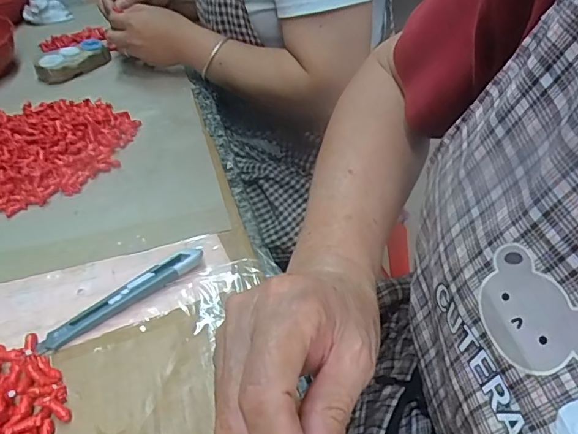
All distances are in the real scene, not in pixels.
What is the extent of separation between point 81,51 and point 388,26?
43.5 cm

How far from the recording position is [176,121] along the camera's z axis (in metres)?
0.557

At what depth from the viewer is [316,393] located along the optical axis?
0.187 meters

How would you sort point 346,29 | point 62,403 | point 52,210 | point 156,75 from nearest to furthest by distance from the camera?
1. point 62,403
2. point 52,210
3. point 346,29
4. point 156,75

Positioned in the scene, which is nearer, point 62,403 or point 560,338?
point 560,338

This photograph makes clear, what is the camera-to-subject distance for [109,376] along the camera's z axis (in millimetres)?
305

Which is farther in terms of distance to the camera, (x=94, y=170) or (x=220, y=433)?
(x=94, y=170)

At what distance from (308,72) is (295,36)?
0.041 m

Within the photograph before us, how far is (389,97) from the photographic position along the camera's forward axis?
34.6 cm

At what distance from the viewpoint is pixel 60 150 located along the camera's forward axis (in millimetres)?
494

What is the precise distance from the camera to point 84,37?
78.1cm

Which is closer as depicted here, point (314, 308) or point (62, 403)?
point (314, 308)

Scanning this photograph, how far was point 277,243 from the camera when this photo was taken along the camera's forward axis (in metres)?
0.676

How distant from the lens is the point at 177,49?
0.613 m

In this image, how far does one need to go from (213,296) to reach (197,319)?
0.84 inches

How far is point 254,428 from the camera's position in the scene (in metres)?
0.160

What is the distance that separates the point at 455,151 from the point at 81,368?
0.267 metres

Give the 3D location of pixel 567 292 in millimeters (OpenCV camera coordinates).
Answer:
(103, 28, 175)

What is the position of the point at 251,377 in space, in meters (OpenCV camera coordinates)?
(-0.013, 0.056, 0.165)

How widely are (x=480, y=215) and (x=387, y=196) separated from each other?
0.094 metres

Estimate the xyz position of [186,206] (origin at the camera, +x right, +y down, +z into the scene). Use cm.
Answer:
(-9.3, -0.9, 43.1)

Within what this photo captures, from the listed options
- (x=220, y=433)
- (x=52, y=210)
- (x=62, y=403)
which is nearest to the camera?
(x=220, y=433)

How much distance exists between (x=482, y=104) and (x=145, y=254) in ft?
0.895
